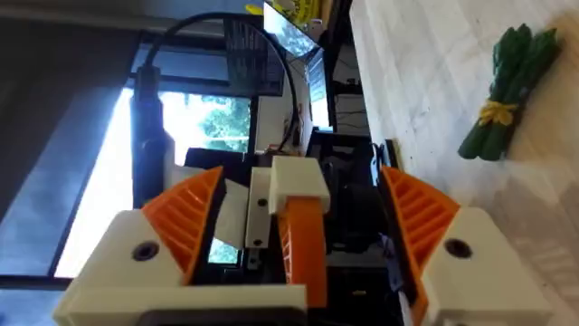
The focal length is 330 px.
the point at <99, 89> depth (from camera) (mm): 3020
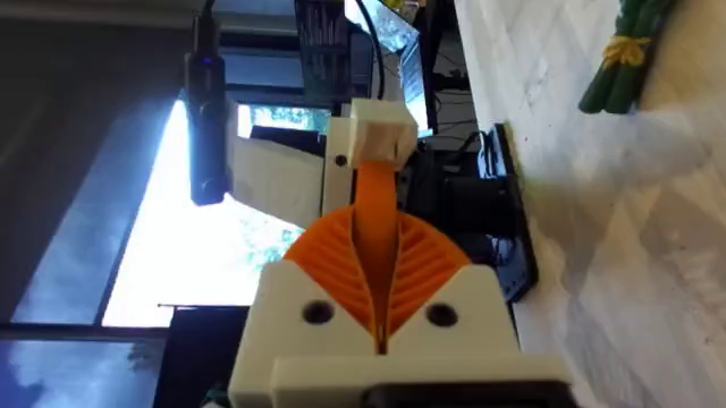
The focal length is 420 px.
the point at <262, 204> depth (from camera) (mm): 321
